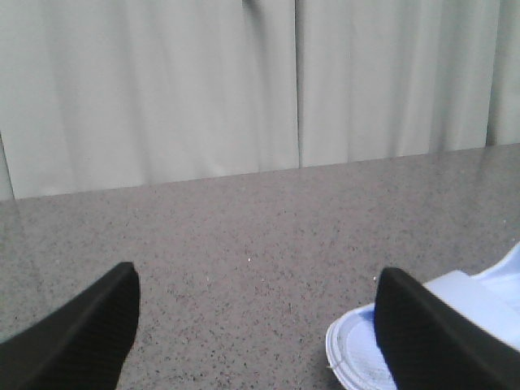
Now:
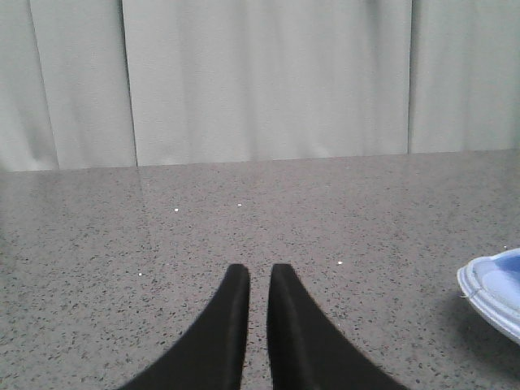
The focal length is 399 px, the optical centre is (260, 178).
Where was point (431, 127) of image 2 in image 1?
[318, 142]
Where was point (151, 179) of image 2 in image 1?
[30, 217]
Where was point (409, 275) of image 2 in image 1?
[290, 322]
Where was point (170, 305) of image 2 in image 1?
out of view
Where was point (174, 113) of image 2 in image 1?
[52, 140]
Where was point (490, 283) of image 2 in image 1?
[353, 341]
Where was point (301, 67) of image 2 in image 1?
[191, 88]
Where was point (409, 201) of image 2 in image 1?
[296, 229]
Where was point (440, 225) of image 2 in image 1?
[322, 257]
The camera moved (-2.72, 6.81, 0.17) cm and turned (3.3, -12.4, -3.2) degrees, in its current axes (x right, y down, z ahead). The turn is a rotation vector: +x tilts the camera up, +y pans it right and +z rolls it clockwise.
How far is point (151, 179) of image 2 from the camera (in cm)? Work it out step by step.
Match in image 1: (30, 217)
Lens distortion: small
Corrected for the turn = (30, 217) rotated by (-3.3, 12.4, 3.2) degrees = (131, 226)
Shift in y = 226 - 179 = 47 px
Pixels from centre = 226 - 178 = 48 px
Depth = (focal length * move down - pixels from centre * move ahead) / shift = (399 * 6.81 - 48 * 0.17) / 47 = (2717.19 - 8.16) / 47 = 2709.03 / 47 = 57.6 cm
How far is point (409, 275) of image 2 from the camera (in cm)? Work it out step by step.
Match in image 1: (290, 322)
Lens distortion: small
Corrected for the turn = (290, 322) rotated by (-3.3, 12.4, 3.2) degrees = (372, 359)
Shift in y = 359 - 275 = 84 px
Pixels from centre = 359 - 178 = 181 px
Depth = (focal length * move down - pixels from centre * move ahead) / shift = (399 * 6.81 - 181 * 0.17) / 84 = (2717.19 - 30.77) / 84 = 2686.42 / 84 = 32.0 cm
